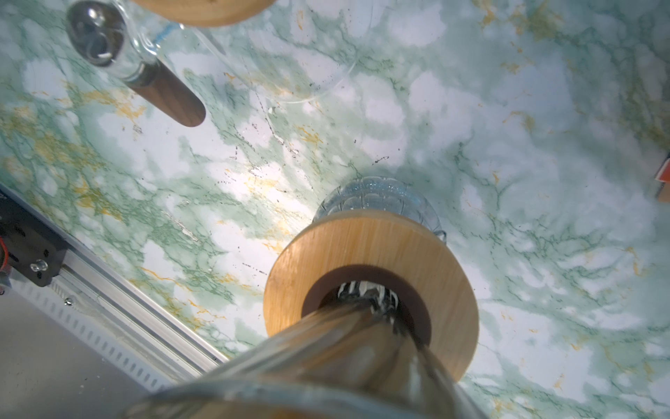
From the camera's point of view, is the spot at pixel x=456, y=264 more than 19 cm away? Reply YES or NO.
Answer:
NO
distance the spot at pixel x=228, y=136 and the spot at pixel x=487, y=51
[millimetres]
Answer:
215 mm or so.
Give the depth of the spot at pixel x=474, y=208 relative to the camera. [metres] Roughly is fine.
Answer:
Depth: 0.19 m.
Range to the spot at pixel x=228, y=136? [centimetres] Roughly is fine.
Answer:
21 cm.
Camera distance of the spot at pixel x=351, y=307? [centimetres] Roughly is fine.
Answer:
About 11 cm.
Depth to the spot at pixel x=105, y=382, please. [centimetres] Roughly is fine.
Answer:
Close to 32 cm.
